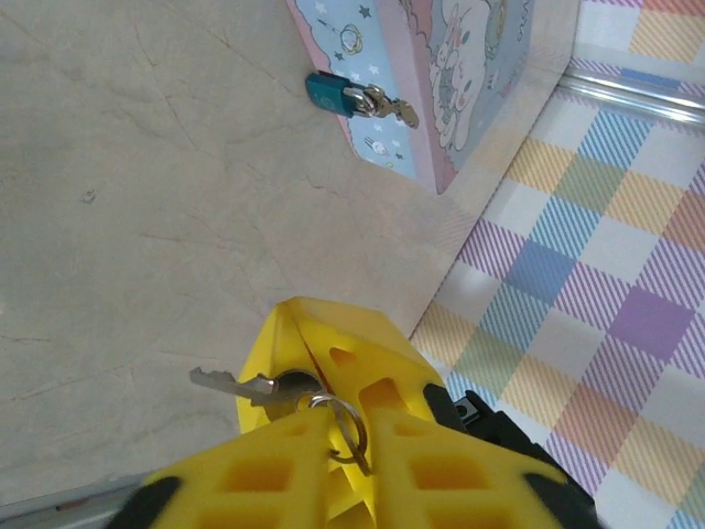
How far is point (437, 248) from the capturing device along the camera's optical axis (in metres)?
0.615

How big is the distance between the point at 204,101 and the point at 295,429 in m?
0.176

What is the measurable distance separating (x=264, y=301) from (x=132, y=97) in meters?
0.179

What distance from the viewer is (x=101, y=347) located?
8.79 inches

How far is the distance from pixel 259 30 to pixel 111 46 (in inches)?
2.96

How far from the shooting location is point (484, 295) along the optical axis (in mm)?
762

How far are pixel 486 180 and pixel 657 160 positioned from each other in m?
0.318

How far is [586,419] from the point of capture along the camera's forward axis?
662 mm

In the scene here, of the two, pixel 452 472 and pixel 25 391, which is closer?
pixel 452 472

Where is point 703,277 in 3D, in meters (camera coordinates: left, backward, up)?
(-0.546, -0.654, -0.017)

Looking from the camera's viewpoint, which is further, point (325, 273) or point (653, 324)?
point (653, 324)

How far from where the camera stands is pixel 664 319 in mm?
658

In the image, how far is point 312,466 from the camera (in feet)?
0.220

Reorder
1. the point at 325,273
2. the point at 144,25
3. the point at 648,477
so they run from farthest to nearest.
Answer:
the point at 648,477 > the point at 325,273 > the point at 144,25

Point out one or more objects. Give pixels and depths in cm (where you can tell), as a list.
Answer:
- key (220, 382)
- padlock (335, 93): 24.5 cm
- pale blue cartoon tin (441, 77): 22.3 cm

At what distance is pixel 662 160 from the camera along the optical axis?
71.4 cm

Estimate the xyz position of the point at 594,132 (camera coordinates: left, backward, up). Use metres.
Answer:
(-0.442, -0.763, 0.237)

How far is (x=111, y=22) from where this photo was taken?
0.521 ft
